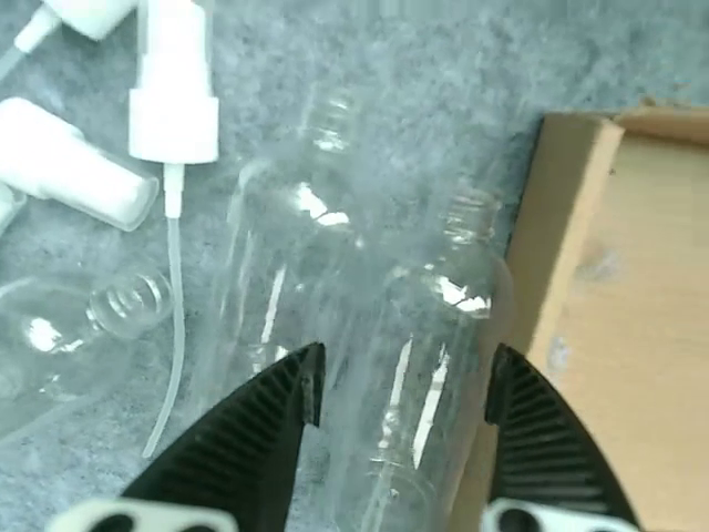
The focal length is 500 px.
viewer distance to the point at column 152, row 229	15 cm.
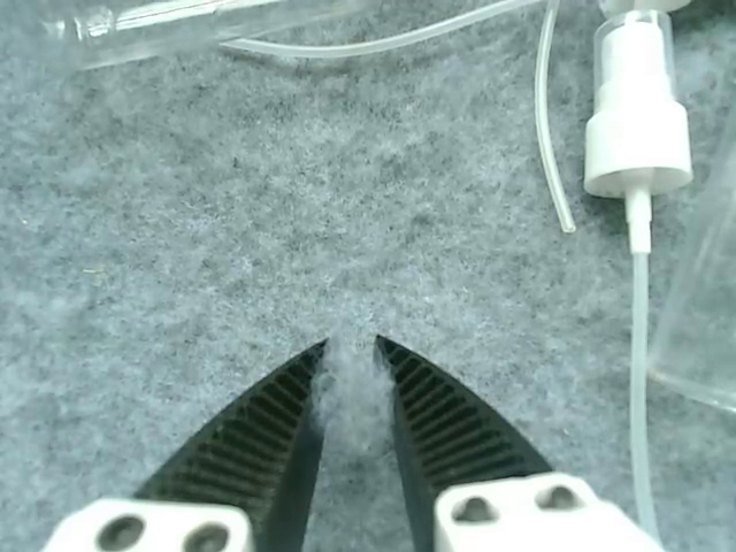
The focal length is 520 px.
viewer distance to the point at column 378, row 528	13 cm.
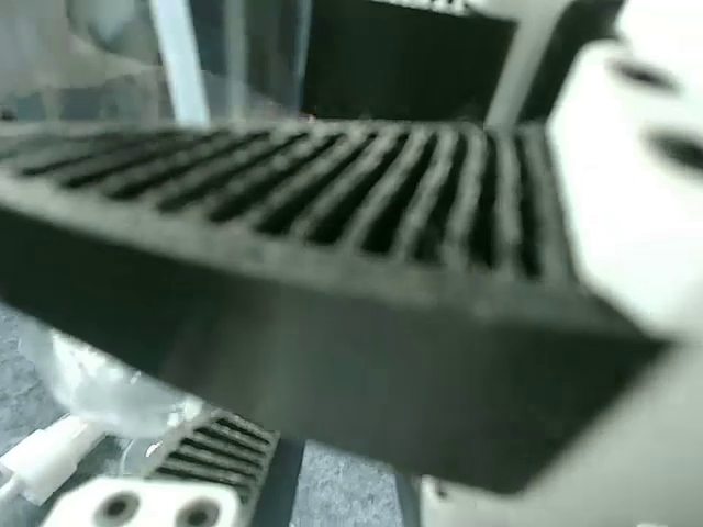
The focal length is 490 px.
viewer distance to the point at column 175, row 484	8 cm.
